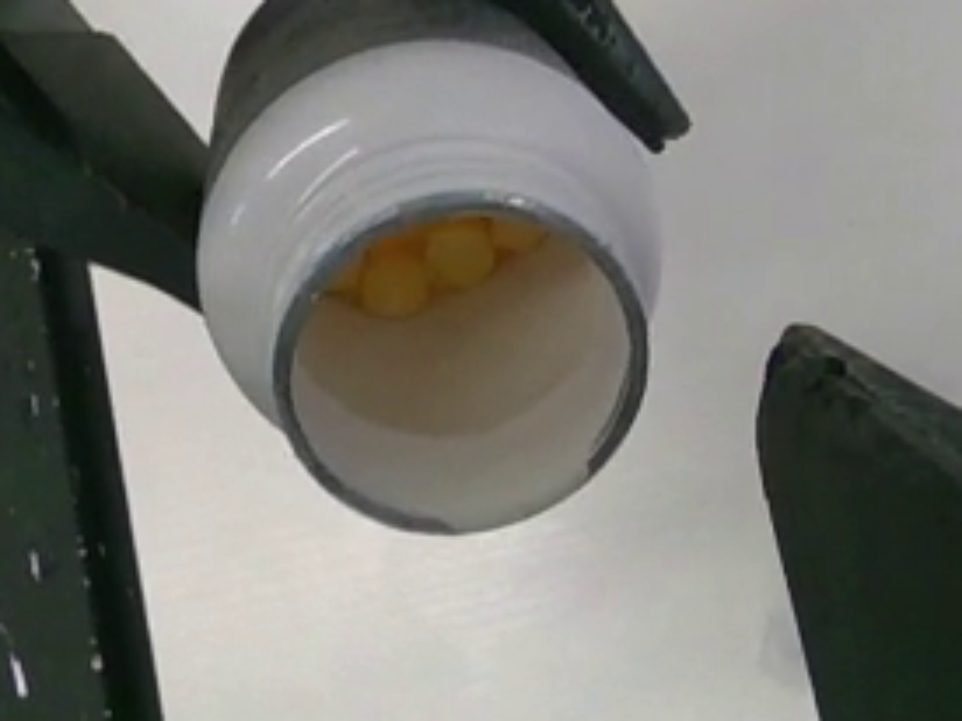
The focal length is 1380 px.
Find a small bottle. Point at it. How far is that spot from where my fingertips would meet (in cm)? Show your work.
Where the fingertips would meet: pixel (360, 346), depth ≈ 14.9 cm
Small bottle: pixel (508, 306), depth ≈ 14.2 cm
Ahead = object depth - fingertip depth = 14.2 - 14.9 = -0.7 cm
Right of the fingertips ≈ 1.5 cm
Down from the fingertips ≈ -0.5 cm
Total distance = sqrt(ahead^2 + right^2 + down^2) = sqrt((-0.7)^2 + 1.5^2 + (-0.5)^2) = 1.7 cm
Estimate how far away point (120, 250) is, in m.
0.174
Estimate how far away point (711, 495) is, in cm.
41.4
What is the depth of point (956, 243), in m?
0.407
